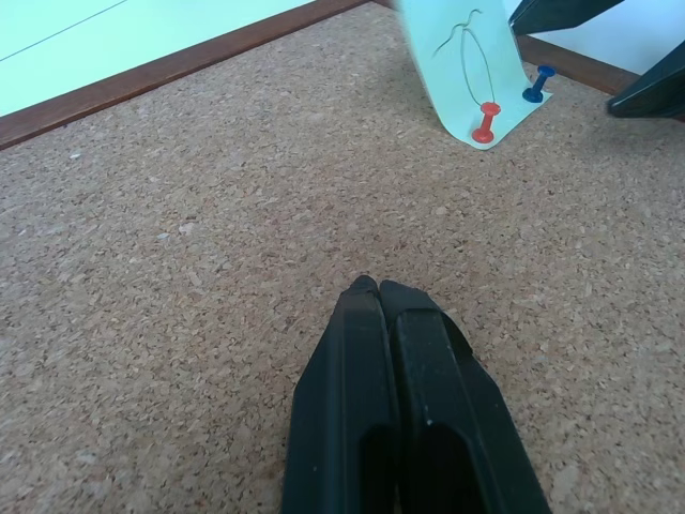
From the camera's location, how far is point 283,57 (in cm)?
18.7

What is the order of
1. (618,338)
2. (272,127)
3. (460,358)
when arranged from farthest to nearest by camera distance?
(272,127), (618,338), (460,358)

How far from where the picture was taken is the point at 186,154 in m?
0.14

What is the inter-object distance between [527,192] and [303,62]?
11.3cm

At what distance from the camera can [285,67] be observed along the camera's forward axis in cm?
18.1

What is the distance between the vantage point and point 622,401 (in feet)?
0.30

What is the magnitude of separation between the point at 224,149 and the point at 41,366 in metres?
0.09

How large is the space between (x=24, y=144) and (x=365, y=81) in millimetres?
130

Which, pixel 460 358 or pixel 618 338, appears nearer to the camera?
pixel 460 358

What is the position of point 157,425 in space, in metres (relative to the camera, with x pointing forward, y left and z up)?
(0.087, 0.039, -0.035)

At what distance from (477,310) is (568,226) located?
0.04 meters

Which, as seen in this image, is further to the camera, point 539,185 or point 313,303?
point 539,185

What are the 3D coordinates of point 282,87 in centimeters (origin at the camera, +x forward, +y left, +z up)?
(17.1, 2.5, 7.1)

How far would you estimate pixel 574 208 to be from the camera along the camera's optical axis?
0.415 ft

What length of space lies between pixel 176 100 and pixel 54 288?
0.09 m

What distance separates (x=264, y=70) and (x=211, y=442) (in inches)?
6.00

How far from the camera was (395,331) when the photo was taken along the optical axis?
74 millimetres

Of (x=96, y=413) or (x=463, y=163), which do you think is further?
(x=463, y=163)

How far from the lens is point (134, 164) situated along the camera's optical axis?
14.1 cm

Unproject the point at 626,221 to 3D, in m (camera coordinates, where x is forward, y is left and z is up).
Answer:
(0.123, -0.084, 0.012)

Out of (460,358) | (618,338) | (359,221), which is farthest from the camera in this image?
(359,221)

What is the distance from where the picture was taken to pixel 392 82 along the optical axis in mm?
172

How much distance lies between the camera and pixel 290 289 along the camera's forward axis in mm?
109
